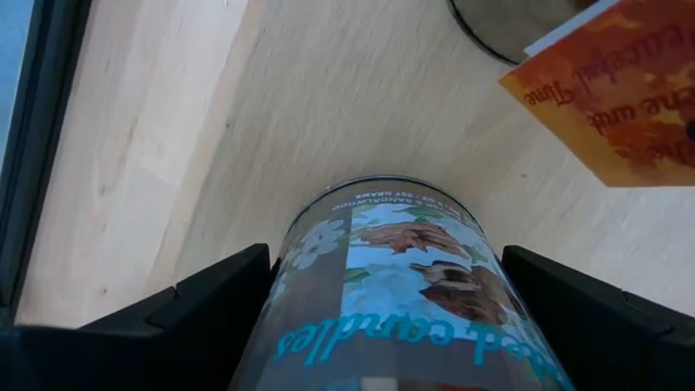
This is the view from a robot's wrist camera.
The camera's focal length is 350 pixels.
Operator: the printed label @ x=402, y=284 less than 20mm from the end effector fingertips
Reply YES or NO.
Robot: NO
